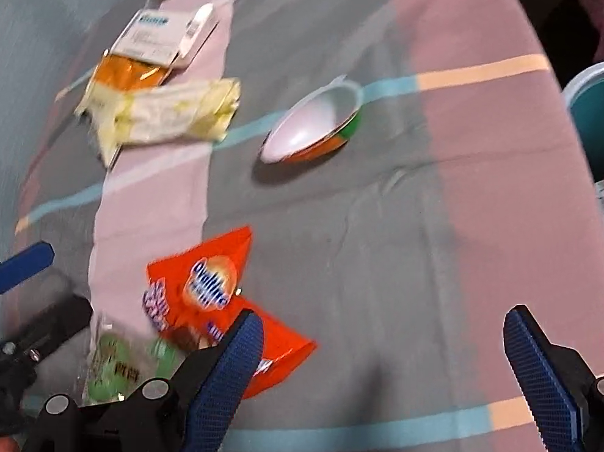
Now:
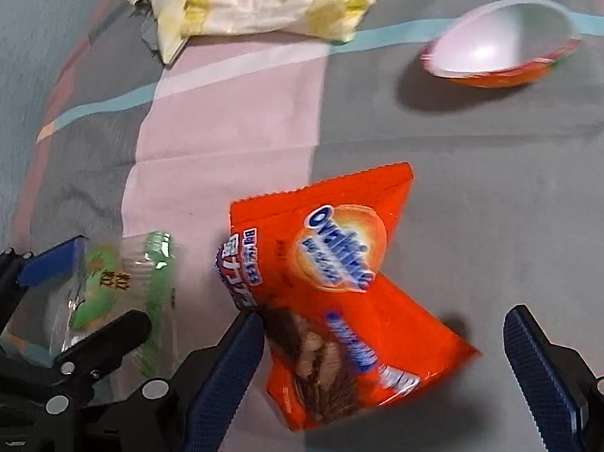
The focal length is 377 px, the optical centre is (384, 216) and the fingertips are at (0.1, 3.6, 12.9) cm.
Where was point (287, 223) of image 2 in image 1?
[180, 273]
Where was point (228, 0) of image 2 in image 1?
[144, 116]
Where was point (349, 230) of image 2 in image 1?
[214, 272]
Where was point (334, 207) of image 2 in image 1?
[207, 259]
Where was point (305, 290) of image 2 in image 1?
[194, 312]
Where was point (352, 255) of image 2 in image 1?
[215, 288]
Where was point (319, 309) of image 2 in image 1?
[202, 323]
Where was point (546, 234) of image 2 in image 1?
[353, 258]
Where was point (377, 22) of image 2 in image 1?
[242, 121]
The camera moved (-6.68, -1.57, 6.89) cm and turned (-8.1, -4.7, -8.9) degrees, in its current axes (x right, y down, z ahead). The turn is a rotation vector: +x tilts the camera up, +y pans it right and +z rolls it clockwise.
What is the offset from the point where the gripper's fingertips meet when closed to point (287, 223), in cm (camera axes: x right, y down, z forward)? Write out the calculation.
In image 1: (180, 273)
Lens distortion: too large to triangulate
Depth by eye: about 12.0 cm
Right of the camera = (x - centre x) * depth / focal length = (287 - 384) * 12.0 / 377 = -3.1 cm
Down from the camera = (y - centre y) * depth / focal length = (223 - 216) * 12.0 / 377 = 0.2 cm
From the fingertips = (right, down, depth) - fingertips = (-3.1, 0.2, 12.0) - (0.1, 3.6, 12.9) = (-3.2, -3.4, -0.9) cm
If I closed now, would that point be between the fingertips? no
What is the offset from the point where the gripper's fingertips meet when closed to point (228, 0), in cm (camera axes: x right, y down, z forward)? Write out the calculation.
In image 1: (144, 116)
Lens distortion: too large to triangulate
Depth by eye: about 19.8 cm
Right of the camera: about -10.0 cm
Down from the camera: about -13.9 cm
From the fingertips = (right, down, depth) - fingertips = (-10.0, -13.9, 19.8) - (0.1, 3.6, 12.9) = (-10.1, -17.5, 6.9) cm
If I closed now, would that point be between the fingertips? no
